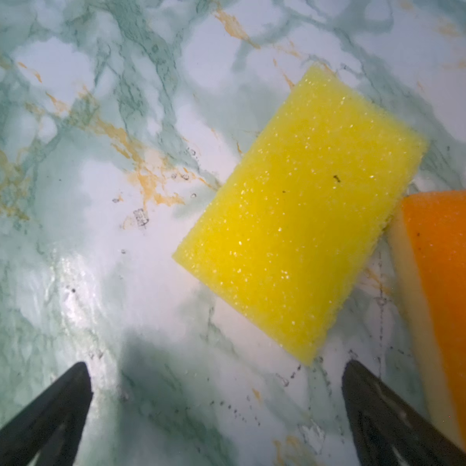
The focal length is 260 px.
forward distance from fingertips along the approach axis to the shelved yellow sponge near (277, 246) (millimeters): 36
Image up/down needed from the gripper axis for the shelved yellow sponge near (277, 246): up
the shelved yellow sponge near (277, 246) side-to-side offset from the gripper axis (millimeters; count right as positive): +30
